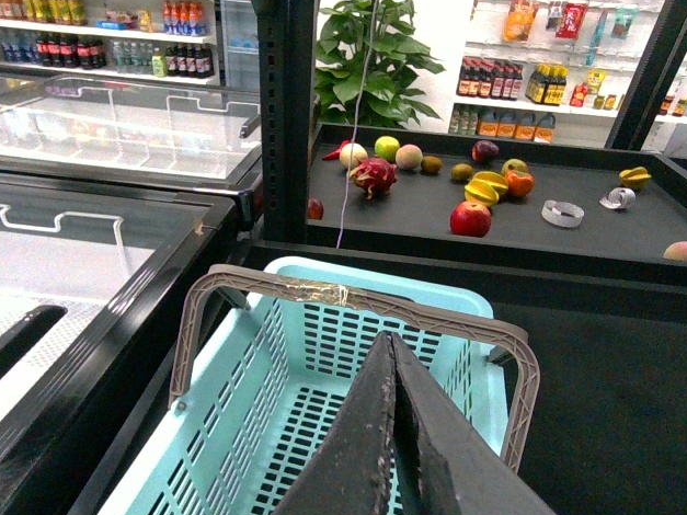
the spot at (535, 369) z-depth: 317 mm
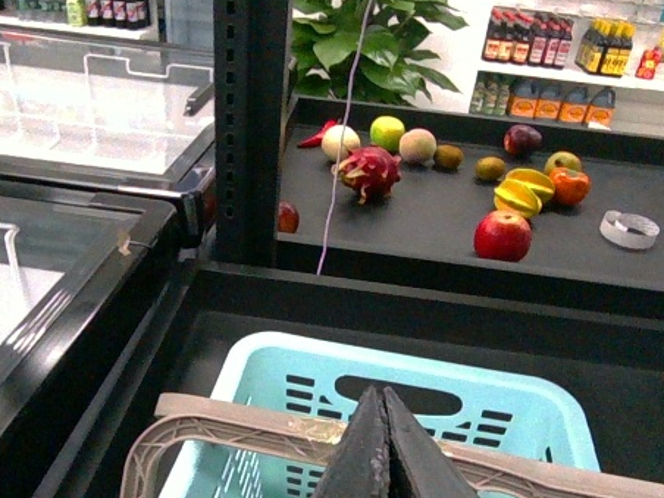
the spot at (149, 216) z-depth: 744 mm
